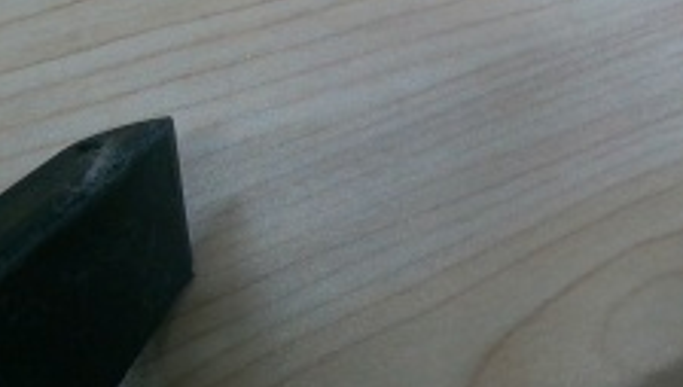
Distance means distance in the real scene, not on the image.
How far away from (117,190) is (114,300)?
1.2cm

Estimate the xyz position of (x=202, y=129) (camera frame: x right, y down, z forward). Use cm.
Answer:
(-2.2, -1.0, 11.0)

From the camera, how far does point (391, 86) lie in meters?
0.108

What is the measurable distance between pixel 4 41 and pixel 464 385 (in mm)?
95

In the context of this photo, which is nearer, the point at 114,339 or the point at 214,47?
the point at 114,339

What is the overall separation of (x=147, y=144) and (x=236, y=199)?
27mm

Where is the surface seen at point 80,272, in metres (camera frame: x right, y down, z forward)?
(-0.025, 0.007, 0.071)

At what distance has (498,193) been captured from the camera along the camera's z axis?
9.9 cm

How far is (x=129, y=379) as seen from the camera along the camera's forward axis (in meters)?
0.099

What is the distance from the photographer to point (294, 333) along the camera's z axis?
3.84 inches

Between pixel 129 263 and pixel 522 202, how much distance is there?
54 millimetres

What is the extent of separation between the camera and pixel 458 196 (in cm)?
10.0

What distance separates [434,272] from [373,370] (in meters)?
0.016

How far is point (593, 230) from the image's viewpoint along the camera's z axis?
9.5 centimetres

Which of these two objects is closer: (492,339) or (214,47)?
(492,339)

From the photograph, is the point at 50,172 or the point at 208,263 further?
the point at 208,263

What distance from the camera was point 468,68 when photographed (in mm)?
107

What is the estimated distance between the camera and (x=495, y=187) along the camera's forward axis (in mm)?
100

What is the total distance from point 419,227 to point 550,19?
0.141 feet

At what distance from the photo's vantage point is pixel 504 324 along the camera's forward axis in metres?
0.093

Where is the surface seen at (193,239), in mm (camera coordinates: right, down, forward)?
(-21, 6, 104)
